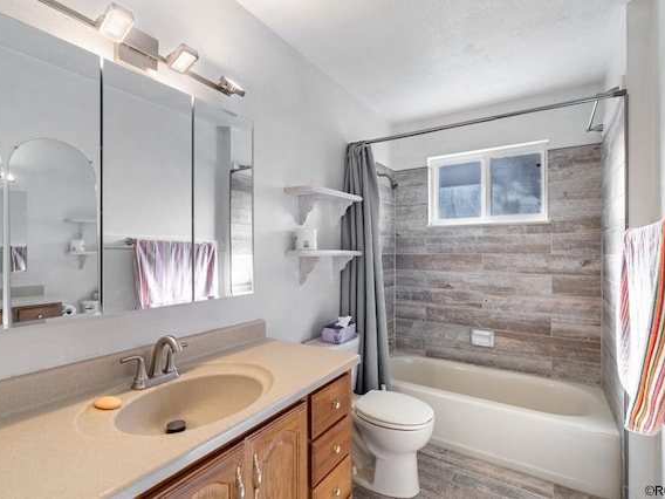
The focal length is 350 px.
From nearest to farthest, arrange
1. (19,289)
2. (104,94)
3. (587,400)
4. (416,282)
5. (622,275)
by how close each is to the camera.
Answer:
(19,289)
(104,94)
(622,275)
(587,400)
(416,282)

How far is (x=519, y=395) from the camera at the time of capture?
2.75m

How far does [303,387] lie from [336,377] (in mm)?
254

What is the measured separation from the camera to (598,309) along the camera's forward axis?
2556 mm

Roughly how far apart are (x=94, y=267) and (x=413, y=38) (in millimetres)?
1983

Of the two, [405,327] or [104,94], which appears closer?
[104,94]

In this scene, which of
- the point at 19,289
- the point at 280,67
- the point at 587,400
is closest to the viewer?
the point at 19,289

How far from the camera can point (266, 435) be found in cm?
102

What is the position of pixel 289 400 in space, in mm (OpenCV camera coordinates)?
(-136, 472, 1086)

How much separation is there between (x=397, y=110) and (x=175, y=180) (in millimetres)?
2246

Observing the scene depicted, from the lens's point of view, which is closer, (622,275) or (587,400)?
(622,275)

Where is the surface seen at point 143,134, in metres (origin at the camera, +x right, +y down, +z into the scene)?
(-0.72, -0.44, 1.30)

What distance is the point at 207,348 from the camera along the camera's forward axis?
58.4 inches

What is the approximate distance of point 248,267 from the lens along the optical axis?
1738 millimetres

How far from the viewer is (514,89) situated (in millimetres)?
2696

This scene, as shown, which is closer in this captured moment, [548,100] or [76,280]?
[76,280]

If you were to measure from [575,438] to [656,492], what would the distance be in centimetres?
41

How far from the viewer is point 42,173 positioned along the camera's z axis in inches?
40.4

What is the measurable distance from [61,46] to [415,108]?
8.40ft

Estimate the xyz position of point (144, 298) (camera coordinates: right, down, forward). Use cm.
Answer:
(-71, 18, 128)

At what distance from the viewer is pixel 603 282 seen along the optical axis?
2.47 metres

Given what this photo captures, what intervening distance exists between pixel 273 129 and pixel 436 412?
213 cm

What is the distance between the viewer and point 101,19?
3.55 ft
